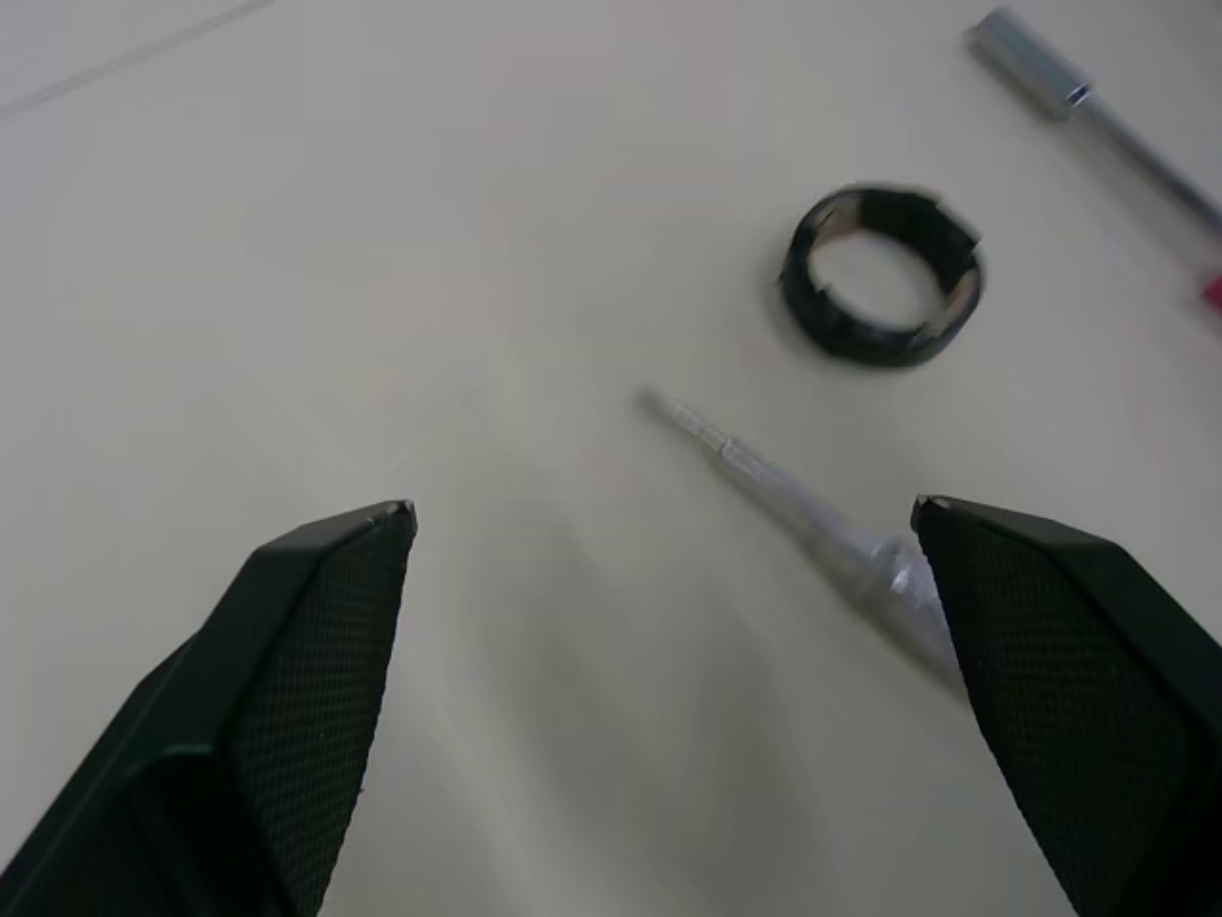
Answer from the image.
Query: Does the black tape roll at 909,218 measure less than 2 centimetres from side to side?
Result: no
